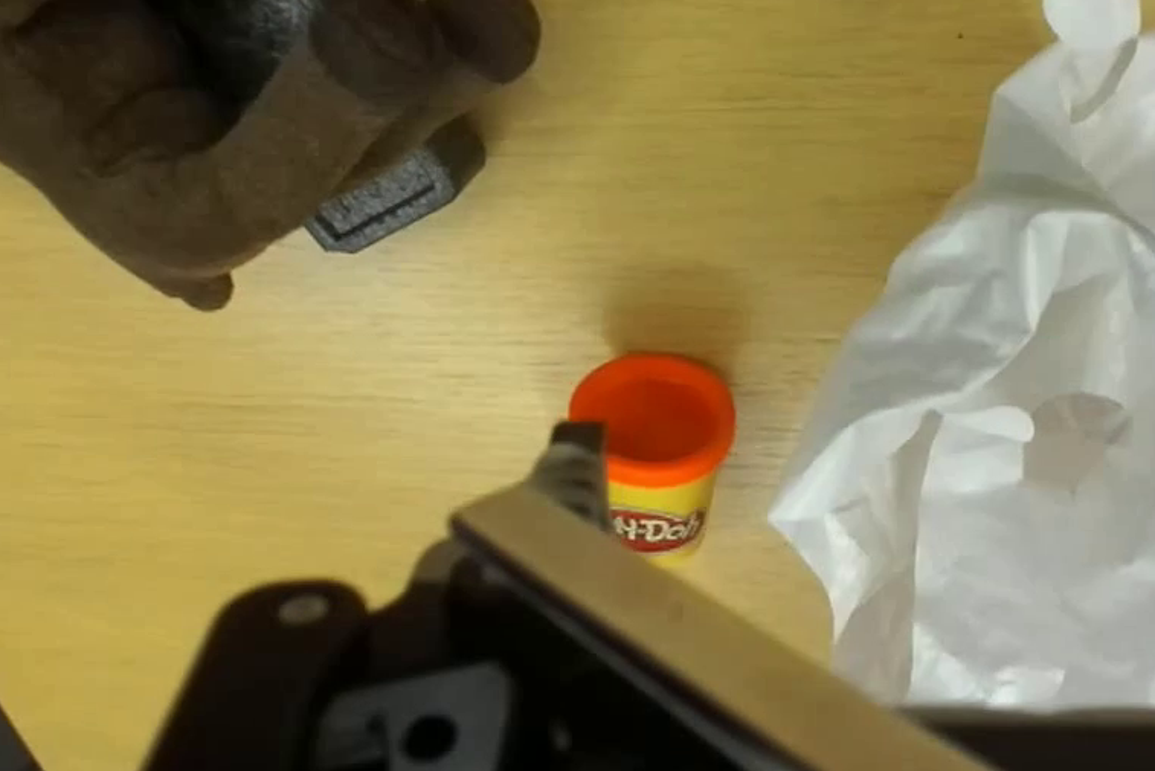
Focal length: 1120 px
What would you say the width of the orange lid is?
It measures about 5.0 cm.
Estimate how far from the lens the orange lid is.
Its depth is about 35.3 cm.
